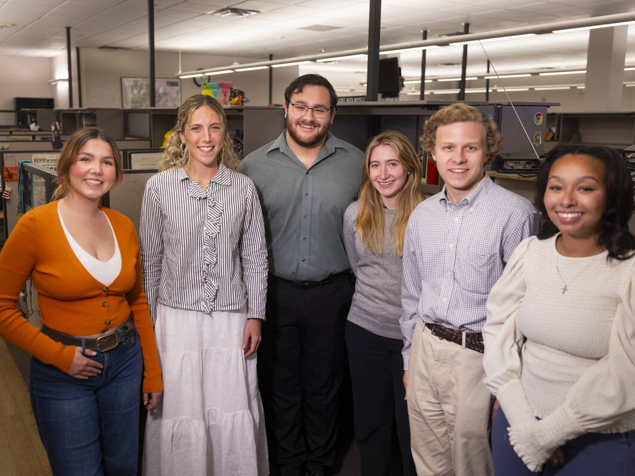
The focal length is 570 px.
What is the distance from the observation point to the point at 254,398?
6.66 feet

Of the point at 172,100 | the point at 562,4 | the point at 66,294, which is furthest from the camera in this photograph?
the point at 172,100

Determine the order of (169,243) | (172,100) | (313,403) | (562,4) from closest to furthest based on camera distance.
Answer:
(169,243)
(313,403)
(562,4)
(172,100)

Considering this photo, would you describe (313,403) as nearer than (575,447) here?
No

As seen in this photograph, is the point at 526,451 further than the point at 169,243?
No

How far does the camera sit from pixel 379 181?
75.1 inches

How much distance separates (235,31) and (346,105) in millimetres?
6995

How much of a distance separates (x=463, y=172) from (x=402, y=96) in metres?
17.8

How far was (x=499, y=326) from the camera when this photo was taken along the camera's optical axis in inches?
53.7

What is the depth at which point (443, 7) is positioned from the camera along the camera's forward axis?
724 centimetres

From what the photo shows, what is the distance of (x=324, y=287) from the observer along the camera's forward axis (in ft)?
7.11

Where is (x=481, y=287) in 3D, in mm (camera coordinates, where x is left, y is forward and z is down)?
(-443, 1546, 135)

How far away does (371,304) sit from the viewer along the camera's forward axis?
1.94 metres

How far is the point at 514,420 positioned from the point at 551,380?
0.13 metres

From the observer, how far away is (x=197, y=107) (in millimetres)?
1848

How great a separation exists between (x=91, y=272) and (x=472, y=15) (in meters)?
7.51

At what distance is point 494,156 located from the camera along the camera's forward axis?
167 centimetres

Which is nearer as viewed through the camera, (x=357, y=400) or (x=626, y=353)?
(x=626, y=353)

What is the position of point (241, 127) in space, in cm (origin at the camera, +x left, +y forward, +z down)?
(82, 617, -120)

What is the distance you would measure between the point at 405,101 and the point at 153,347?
1.83 metres

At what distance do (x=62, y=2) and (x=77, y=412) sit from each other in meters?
7.34

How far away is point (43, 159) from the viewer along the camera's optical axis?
340 cm

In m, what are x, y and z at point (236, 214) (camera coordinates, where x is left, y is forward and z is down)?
(0.27, 1.89, -0.08)
